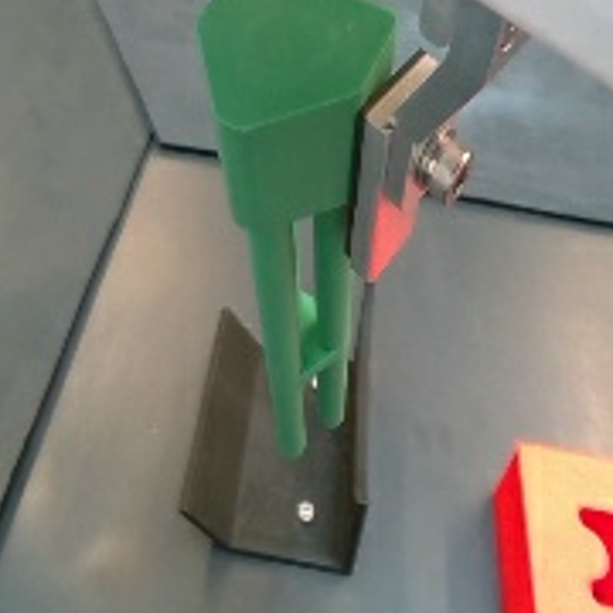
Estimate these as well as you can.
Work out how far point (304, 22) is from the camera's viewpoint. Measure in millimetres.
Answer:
123 millimetres.
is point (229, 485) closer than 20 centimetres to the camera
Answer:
No.
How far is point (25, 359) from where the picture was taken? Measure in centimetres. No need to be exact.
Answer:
37 centimetres.
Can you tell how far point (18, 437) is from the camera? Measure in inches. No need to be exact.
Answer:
14 inches.
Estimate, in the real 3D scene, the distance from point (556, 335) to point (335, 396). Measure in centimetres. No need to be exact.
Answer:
29 centimetres.
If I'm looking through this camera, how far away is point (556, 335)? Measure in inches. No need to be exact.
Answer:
17 inches.
